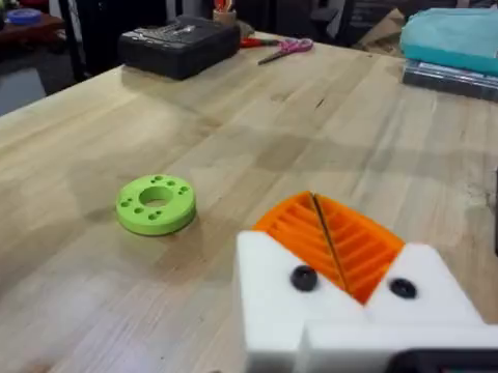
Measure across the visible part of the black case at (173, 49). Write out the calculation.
Actual span: about 25.8 cm
Edge pixels: (126, 64), (239, 30)
Span in the image = sqrt((239 - 126)^2 + (64 - 30)^2) = 118 px
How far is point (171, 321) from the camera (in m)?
0.321
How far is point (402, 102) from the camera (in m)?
0.678
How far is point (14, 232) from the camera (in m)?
0.402
